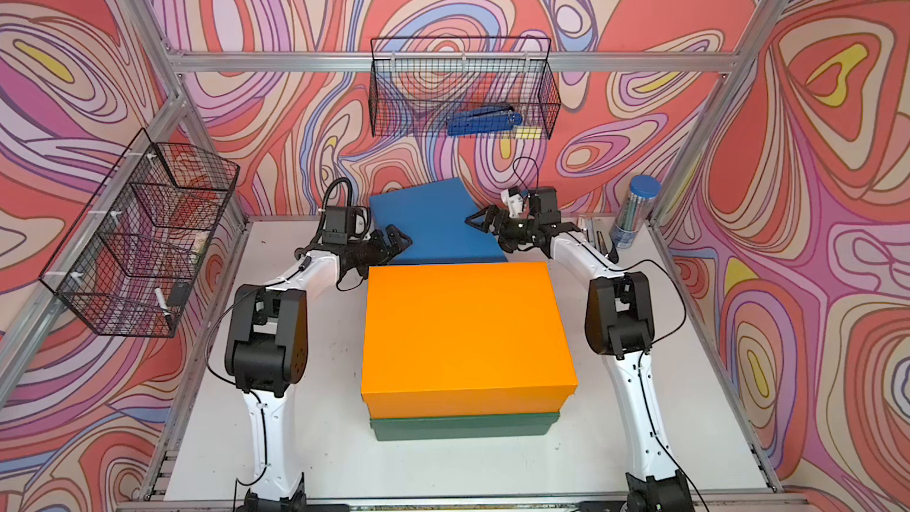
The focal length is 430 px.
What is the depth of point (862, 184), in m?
0.661
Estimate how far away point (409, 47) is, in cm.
91.8
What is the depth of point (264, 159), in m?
1.114
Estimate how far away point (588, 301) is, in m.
0.718
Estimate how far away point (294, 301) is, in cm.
57.2
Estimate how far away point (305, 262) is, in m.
0.698
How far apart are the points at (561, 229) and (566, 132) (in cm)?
32.0
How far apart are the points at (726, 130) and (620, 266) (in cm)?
38.2
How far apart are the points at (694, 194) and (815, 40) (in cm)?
40.9
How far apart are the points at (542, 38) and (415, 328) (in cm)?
65.2
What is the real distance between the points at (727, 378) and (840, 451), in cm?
27.1
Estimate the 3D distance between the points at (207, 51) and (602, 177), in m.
0.989
